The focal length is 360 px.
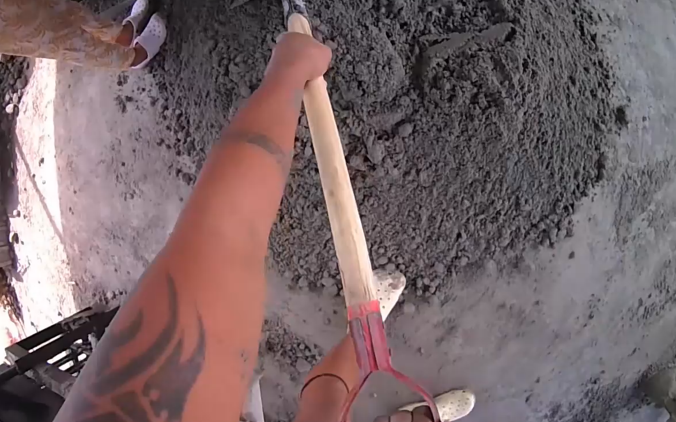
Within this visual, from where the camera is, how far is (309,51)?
426 mm

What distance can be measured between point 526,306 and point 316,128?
0.933 m

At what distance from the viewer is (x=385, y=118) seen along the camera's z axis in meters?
0.715

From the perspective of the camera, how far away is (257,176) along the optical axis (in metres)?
0.266

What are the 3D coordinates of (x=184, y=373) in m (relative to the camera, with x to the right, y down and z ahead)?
(-0.075, 0.080, 0.152)

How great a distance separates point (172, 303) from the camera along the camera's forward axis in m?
0.175

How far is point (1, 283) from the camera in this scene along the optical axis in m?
1.798

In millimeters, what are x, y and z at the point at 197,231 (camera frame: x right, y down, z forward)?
(-92, 13, 222)

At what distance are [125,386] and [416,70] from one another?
2.279 feet

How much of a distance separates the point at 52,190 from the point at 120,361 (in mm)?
1935

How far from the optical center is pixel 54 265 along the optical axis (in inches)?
60.10

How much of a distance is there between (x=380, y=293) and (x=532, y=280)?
490mm

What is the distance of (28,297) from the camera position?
167.2cm

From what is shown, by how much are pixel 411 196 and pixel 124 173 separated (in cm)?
112.8

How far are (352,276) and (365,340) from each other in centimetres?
6.9

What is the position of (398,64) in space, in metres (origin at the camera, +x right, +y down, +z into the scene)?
(0.121, -0.283, 0.644)

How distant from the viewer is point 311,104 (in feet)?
1.488

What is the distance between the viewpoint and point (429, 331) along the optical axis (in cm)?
107.3
